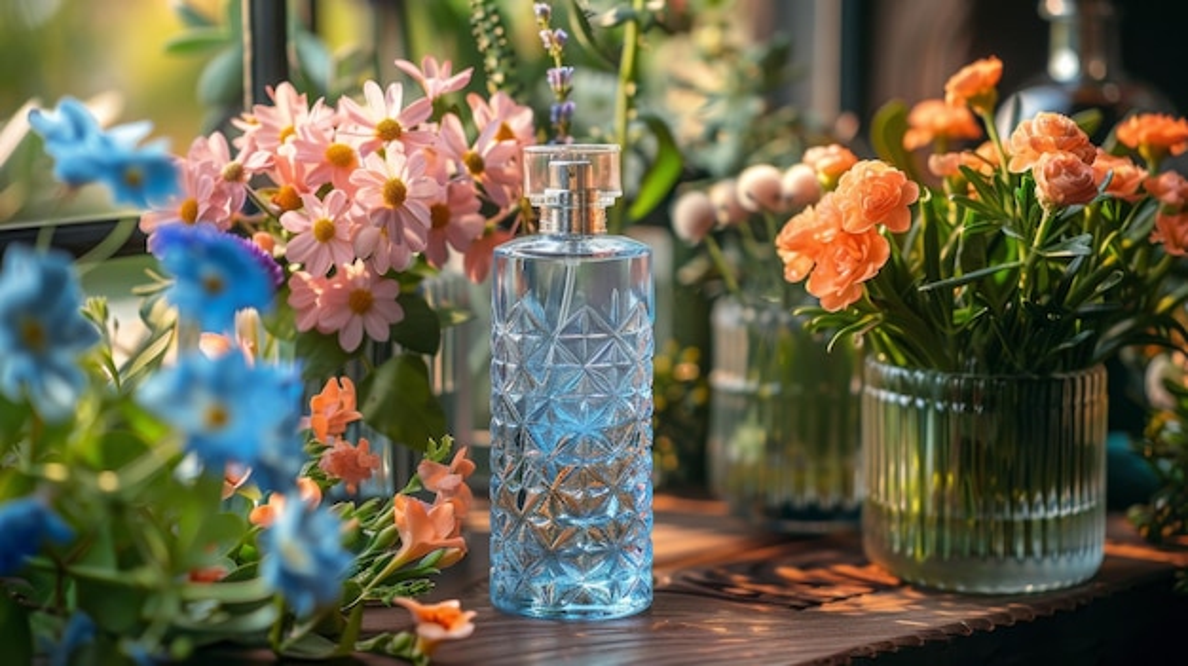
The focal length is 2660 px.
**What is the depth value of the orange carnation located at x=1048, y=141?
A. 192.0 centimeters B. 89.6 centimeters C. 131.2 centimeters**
B

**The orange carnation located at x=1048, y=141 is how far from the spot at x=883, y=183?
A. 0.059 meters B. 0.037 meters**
A

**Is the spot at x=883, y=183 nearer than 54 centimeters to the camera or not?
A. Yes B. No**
B

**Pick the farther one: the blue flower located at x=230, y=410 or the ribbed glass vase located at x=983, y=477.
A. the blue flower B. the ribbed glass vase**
B

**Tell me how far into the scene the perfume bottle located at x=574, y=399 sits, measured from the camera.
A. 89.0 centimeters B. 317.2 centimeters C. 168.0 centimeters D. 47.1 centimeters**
A

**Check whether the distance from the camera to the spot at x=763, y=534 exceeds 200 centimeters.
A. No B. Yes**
A

